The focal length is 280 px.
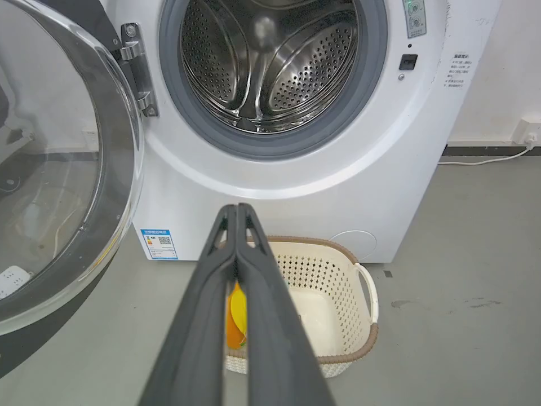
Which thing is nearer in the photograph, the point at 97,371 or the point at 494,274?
the point at 97,371

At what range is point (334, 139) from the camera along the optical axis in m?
0.509

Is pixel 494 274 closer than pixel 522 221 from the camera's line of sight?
Yes

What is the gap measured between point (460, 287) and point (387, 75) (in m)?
0.544

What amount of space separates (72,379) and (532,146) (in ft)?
5.219

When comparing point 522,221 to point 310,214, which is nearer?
point 310,214

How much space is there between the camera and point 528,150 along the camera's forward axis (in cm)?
110.4

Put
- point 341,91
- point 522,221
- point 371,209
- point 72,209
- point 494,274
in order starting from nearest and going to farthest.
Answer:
point 72,209 < point 341,91 < point 371,209 < point 494,274 < point 522,221

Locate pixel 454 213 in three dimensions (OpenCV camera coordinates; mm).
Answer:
(568, 34, 885)

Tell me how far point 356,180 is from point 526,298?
0.538 m

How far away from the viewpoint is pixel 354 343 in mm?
480

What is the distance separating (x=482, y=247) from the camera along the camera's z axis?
2.566 feet

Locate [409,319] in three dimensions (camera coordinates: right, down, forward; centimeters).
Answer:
(30.7, 25.8, 61.7)

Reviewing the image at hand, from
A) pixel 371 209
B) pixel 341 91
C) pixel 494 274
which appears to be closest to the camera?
pixel 341 91

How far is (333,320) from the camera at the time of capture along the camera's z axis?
1.932 feet

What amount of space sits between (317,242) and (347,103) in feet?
0.888

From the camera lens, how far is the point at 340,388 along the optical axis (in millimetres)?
503

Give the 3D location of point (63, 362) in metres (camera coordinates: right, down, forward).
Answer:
(-0.424, 0.328, 0.501)

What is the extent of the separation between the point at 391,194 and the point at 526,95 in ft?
2.813

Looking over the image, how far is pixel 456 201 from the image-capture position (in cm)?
93.1

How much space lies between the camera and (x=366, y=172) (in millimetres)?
526

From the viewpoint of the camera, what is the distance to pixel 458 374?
1.732ft

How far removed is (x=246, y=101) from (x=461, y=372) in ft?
2.202
